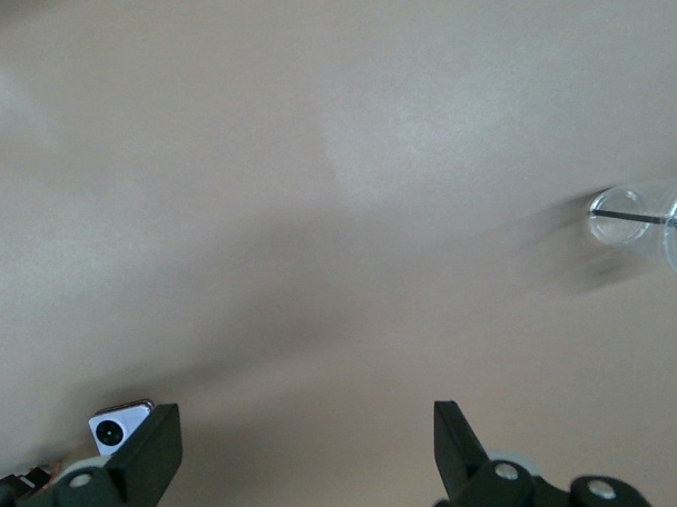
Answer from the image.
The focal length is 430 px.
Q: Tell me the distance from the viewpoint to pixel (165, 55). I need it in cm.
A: It's about 43.8 centimeters away.
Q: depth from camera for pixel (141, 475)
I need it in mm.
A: It's about 119 millimeters away.
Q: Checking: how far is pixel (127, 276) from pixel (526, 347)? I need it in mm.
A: Straight line: 450 millimeters.
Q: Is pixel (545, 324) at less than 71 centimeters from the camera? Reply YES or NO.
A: YES
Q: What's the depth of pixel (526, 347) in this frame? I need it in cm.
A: Its depth is about 47.5 centimeters.
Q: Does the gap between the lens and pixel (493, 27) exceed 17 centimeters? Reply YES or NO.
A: YES
